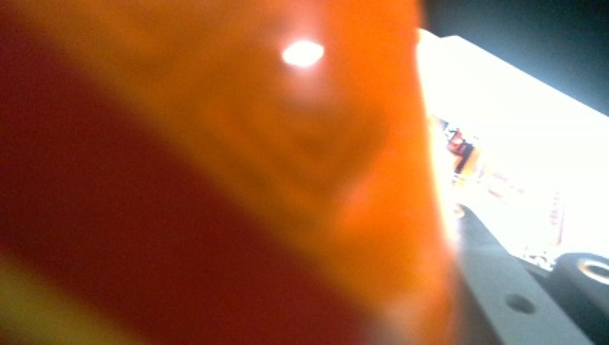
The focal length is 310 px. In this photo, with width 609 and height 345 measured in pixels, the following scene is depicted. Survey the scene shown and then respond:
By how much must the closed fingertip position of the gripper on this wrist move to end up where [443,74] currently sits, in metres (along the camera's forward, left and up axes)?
(0.356, -0.202, 0.143)

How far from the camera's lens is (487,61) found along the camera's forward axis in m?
0.53

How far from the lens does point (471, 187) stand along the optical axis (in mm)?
302

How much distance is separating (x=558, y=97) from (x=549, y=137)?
14.3cm

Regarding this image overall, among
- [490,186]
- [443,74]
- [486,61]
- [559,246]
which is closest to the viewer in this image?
[559,246]

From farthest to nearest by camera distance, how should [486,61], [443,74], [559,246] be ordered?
[486,61]
[443,74]
[559,246]

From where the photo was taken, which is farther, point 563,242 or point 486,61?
point 486,61

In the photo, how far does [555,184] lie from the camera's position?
0.33 meters

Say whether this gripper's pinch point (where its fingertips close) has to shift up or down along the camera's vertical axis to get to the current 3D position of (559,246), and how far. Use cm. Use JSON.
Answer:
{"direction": "down", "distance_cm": 6.9}

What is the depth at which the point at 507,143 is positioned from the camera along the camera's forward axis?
0.37 m

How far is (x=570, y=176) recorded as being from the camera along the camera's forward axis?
349 mm

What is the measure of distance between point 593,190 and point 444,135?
0.17 m

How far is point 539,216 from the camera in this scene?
29.4 cm

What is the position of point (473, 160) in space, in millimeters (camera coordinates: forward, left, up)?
(334, -182, 13)

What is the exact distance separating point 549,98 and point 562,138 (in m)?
0.11

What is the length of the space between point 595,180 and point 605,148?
9.3cm

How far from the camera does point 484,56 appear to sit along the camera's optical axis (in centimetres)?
54.4

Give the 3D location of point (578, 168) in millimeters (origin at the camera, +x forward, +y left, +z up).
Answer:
(362, -321, 4)

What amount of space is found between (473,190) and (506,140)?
12.6cm

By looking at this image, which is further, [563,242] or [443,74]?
[443,74]

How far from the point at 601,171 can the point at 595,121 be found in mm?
139

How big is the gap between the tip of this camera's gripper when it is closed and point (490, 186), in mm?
272

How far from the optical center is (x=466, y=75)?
0.48 m

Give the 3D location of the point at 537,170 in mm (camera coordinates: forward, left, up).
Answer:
(346, -261, 3)

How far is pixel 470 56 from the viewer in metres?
0.53
